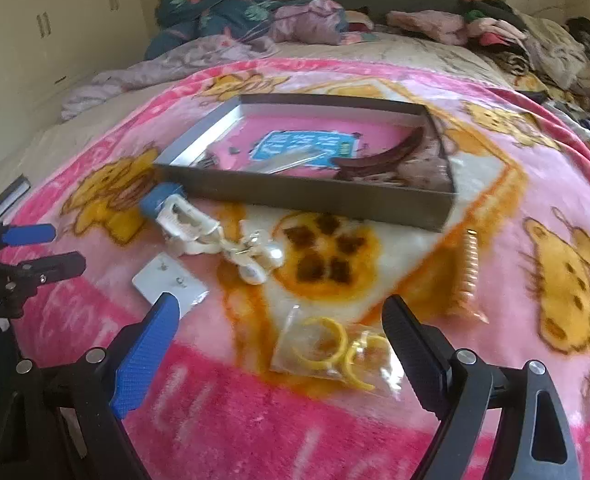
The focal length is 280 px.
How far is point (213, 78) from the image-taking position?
2.013 ft

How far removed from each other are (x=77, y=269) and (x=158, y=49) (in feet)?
4.464

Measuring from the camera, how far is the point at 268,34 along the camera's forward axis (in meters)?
1.091

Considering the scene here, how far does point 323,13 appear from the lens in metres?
0.970

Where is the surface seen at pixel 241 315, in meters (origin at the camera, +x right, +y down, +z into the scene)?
(-0.038, 0.055, 0.199)

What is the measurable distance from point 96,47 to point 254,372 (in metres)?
2.793

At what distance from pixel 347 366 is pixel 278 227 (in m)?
0.131

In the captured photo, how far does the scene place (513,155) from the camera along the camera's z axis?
31.4 cm

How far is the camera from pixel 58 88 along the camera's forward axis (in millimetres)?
1384

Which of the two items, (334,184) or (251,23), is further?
(251,23)

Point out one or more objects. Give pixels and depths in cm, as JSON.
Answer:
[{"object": "earring card", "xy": [170, 282], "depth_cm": 20.8}, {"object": "pearl clip", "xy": [255, 256], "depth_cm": 20.6}, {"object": "orange spiral clip", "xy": [469, 274], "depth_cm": 17.9}, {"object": "shallow grey box", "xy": [310, 193], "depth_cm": 24.1}]

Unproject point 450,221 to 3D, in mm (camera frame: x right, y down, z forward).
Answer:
(147, -15, 237)

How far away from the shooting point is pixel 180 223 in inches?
8.99

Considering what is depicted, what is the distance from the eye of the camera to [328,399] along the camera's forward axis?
15.4 centimetres

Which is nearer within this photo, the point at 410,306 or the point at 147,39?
the point at 410,306

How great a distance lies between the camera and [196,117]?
446 millimetres

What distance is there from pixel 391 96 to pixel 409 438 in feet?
1.753

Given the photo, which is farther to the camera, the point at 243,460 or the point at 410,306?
the point at 410,306
